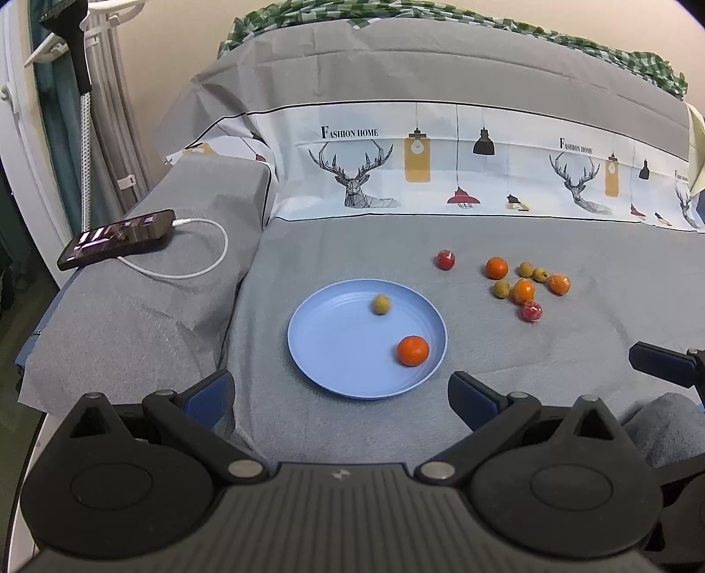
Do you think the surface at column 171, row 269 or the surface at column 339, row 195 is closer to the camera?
the surface at column 171, row 269

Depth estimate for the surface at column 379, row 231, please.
roughly 62.6 cm

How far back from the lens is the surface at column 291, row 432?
roughly 32.9 cm

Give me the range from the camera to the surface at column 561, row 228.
roughly 61.6 cm

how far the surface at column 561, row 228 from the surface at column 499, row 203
roughly 16.0 cm

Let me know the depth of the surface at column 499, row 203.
roughly 69.6 cm

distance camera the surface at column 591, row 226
roughly 62.3 cm

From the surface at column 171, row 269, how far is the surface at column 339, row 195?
roughly 49.0 cm

